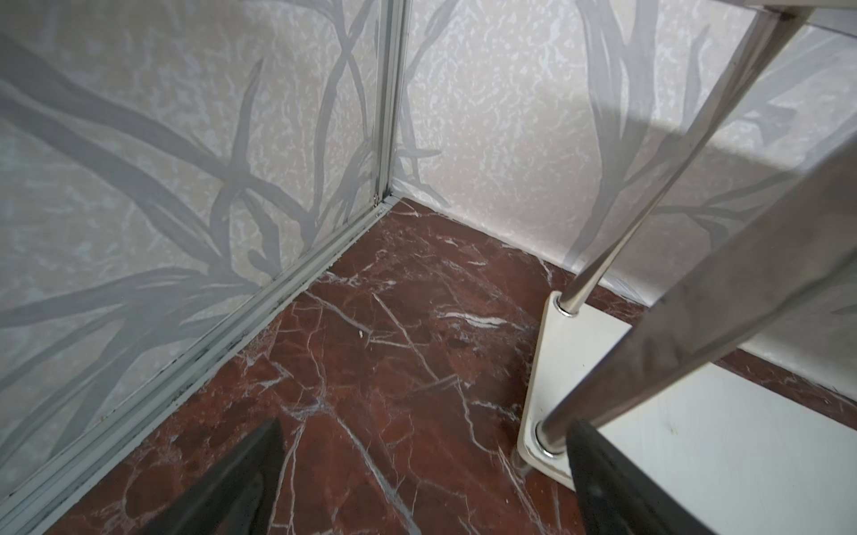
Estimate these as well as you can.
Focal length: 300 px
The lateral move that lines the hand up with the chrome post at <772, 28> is 0.21 m to the right.
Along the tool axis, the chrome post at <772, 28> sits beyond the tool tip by 0.15 m.
